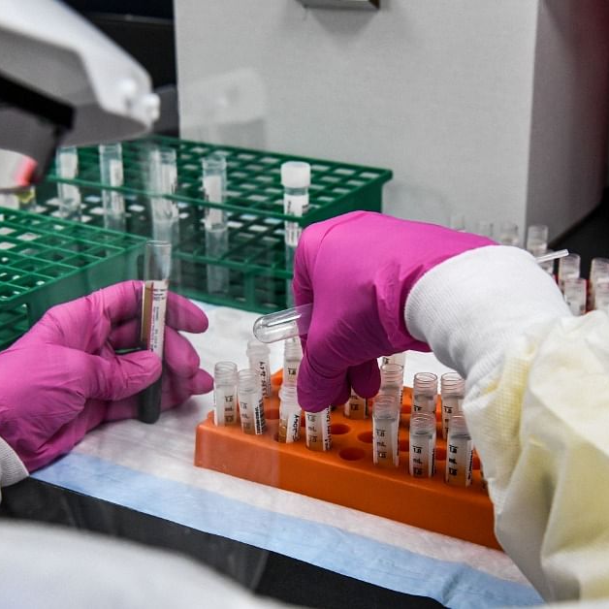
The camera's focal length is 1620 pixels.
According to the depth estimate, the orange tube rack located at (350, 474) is 34.5 in from the camera.
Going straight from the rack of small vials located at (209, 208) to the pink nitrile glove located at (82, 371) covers 9.1 in.
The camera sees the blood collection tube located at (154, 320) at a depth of 35.9 in.
